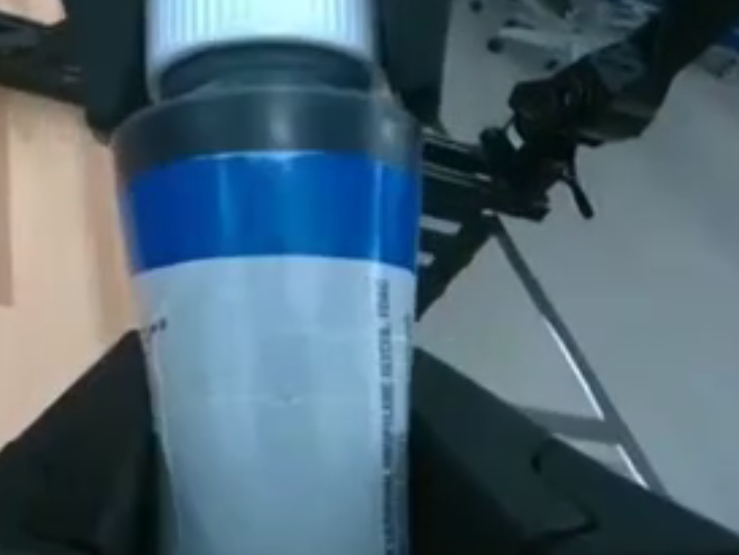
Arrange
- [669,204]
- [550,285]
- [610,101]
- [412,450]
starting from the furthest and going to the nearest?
[669,204]
[550,285]
[610,101]
[412,450]

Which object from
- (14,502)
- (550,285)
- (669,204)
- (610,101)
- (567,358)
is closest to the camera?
(14,502)

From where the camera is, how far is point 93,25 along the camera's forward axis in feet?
0.298

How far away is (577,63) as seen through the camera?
0.815m

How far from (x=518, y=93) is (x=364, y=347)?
0.812m

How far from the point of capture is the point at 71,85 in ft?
2.045

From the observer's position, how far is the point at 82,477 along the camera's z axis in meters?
0.065

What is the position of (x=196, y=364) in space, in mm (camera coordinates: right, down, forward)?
(-16, 8, 80)

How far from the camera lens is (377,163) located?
8.4 cm

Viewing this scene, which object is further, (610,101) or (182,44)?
(610,101)

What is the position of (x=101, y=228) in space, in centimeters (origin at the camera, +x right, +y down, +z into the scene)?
(-17.3, -3.1, 54.9)

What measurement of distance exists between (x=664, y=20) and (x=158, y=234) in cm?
77.2

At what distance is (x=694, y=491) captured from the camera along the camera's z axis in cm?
234.7

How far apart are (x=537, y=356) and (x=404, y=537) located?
2.442 metres

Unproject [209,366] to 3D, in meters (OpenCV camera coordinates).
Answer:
(-0.015, 0.008, 0.079)

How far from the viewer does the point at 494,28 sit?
4222 millimetres

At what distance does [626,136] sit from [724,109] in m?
4.675

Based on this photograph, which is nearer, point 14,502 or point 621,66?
point 14,502

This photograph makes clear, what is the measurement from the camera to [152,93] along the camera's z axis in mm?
90

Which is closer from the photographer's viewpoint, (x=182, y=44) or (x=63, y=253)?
(x=182, y=44)

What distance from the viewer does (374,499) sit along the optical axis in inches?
3.24

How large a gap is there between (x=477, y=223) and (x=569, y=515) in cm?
80.6
